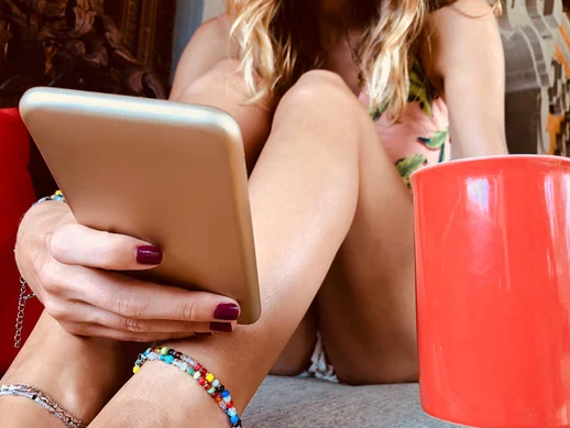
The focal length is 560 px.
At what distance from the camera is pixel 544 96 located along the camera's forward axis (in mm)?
2227

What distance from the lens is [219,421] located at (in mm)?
347

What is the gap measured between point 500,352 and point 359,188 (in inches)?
12.4

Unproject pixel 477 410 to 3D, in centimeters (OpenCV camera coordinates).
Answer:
(9, 9, 26)

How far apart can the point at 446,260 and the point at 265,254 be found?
0.16 metres

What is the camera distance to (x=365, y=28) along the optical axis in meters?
0.90

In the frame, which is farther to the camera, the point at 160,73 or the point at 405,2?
the point at 160,73

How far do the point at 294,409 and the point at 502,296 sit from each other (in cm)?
33

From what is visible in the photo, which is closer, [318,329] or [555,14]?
[318,329]

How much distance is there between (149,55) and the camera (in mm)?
1327

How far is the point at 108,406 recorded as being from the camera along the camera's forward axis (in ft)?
1.10

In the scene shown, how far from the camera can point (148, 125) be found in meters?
0.25

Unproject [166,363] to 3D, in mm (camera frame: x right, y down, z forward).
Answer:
(-74, 93, 355)

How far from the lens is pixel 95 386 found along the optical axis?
414 mm

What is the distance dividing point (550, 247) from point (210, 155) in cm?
16

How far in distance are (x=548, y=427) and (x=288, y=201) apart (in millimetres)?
230

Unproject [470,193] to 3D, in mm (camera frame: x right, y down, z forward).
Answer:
(84, -9, 254)

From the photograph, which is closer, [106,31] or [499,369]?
[499,369]

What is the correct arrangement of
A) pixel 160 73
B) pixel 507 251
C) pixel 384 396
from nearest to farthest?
pixel 507 251
pixel 384 396
pixel 160 73

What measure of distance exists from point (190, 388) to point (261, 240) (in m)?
0.11

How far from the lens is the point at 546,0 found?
2340 millimetres

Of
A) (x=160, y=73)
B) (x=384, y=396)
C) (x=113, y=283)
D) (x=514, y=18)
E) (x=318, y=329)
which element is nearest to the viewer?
(x=113, y=283)

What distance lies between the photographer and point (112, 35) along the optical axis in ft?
3.31
